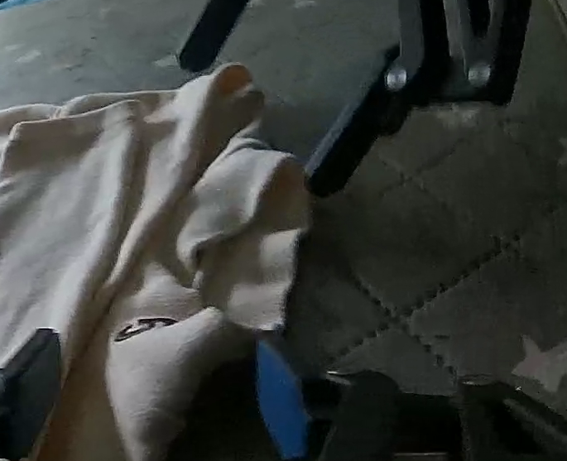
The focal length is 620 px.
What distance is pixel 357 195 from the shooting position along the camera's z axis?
0.827 feet

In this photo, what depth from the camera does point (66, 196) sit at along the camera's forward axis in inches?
10.63

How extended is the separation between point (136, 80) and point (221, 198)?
0.184 metres

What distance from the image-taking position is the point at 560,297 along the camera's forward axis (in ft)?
0.628

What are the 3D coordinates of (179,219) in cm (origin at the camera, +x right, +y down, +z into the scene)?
(-4.1, -0.4, 24.0)

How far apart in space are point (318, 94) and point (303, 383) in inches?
9.11

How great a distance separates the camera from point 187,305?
0.666 ft

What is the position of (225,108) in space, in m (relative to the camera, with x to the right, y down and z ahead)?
(-0.027, -0.058, 0.287)

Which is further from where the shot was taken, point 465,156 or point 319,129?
point 319,129

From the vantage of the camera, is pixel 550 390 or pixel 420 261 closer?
pixel 550 390

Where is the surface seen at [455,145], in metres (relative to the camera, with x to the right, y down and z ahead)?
(0.078, -0.036, 0.266)

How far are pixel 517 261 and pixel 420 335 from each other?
0.047m

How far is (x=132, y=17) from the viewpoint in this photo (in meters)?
0.495

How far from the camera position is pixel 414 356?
186 mm

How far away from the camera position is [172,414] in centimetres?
16.7

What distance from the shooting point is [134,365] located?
17.6cm

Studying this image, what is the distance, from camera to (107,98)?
1.072 feet

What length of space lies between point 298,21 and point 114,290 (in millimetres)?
270

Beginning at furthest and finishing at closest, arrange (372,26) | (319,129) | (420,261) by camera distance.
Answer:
(372,26) > (319,129) > (420,261)

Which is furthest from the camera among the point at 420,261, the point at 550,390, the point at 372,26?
the point at 372,26

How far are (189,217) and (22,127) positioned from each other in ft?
0.410

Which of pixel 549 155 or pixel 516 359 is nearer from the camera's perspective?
pixel 516 359

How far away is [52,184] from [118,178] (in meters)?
0.037
